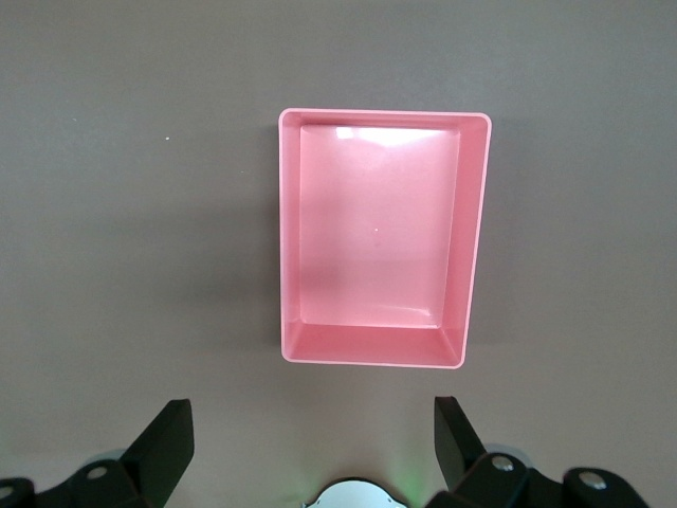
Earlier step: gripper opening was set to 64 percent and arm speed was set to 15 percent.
Tell which is farther away: the surface at column 514, row 31 or the surface at column 527, row 270.

The surface at column 527, row 270

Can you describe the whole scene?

The camera looks down on a smooth grey surface with an empty pink rectangular bin resting on it. Two black gripper fingers reach in from the bottom left and bottom right, with a pale rounded part between them. Soft shadows fall on both sides of the bin, and light reflects off its glossy inside.

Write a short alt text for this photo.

An empty pink rectangular bin sits on a plain grey surface, with a black robot gripper at the bottom edge.

Where along the depth axis is the pink bin at column 376, row 239, counting from the camera?

600 mm

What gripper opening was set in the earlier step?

64 percent

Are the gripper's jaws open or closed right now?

The gripper is open, with a wide gap between its two black fingers.

